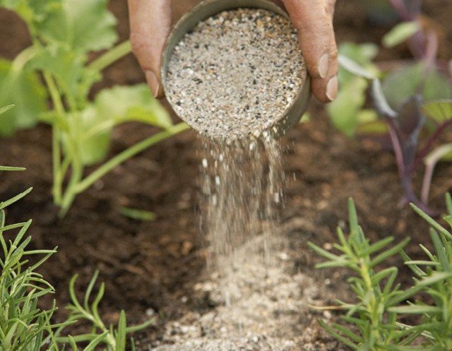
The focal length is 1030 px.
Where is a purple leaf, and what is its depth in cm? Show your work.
Pixel: (409, 128)
Endpoints: (406, 168), (414, 96)
Apparent size = sqrt((414 - 406)**2 + (168 - 96)**2) = 72 px
True size ~ 4.2 cm
Distance from the camera = focal length * true size / apparent size = 1030 * 4.2 / 72 = 60.1 cm
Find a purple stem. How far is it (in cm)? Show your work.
Pixel: (405, 170)
Endpoints: (386, 118), (429, 215)
Apparent size = sqrt((429 - 386)**2 + (215 - 118)**2) = 106 px
True size ~ 6.3 cm
Distance from the camera = focal length * true size / apparent size = 1030 * 6.3 / 106 = 61.2 cm
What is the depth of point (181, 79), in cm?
52.8
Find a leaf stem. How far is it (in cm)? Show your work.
Pixel: (56, 138)
Endpoints: (49, 73), (58, 204)
Apparent size = sqrt((58 - 49)**2 + (204 - 73)**2) = 131 px
True size ~ 7.8 cm
Distance from the camera = focal length * true size / apparent size = 1030 * 7.8 / 131 = 61.3 cm
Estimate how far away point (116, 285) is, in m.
0.571
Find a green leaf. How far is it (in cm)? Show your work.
Pixel: (116, 115)
Endpoints: (80, 142), (152, 96)
Apparent size = sqrt((152 - 80)**2 + (142 - 96)**2) = 85 px
True size ~ 5.2 cm
Distance from the camera = focal length * true size / apparent size = 1030 * 5.2 / 85 = 63.0 cm
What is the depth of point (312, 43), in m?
0.494
